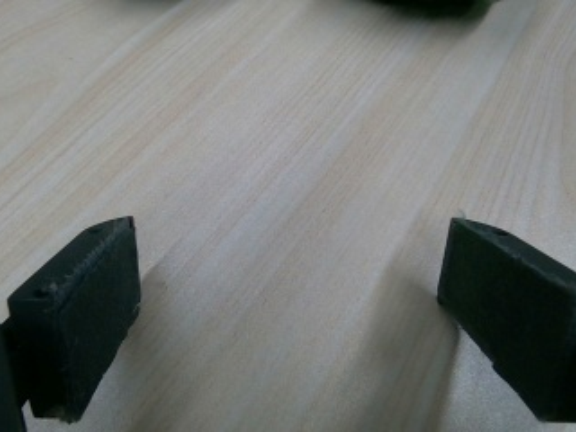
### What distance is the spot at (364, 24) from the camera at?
That's 15.9 cm.

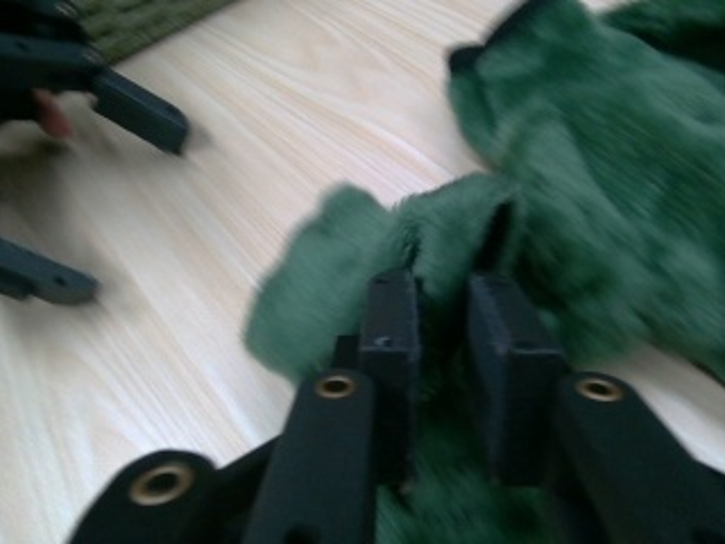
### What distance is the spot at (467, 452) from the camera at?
That's 11.8 cm.

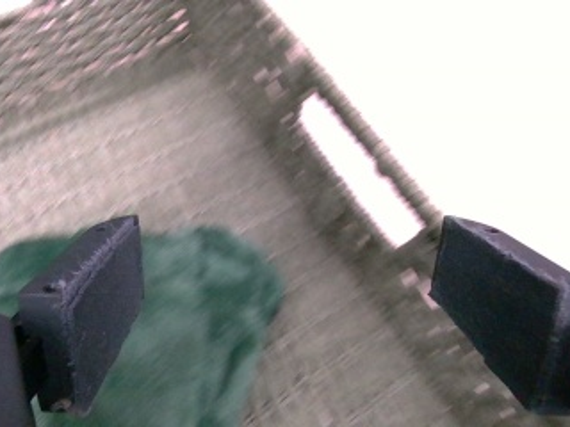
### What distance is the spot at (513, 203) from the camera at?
That's 28.2 cm.

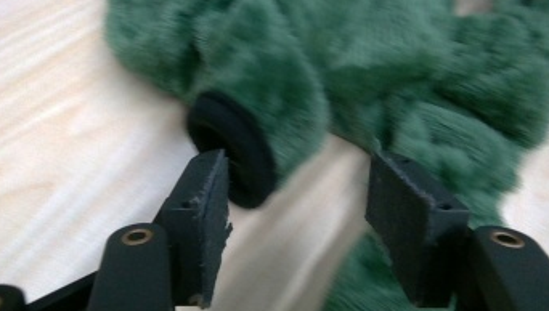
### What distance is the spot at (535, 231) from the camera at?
That's 15.4 cm.

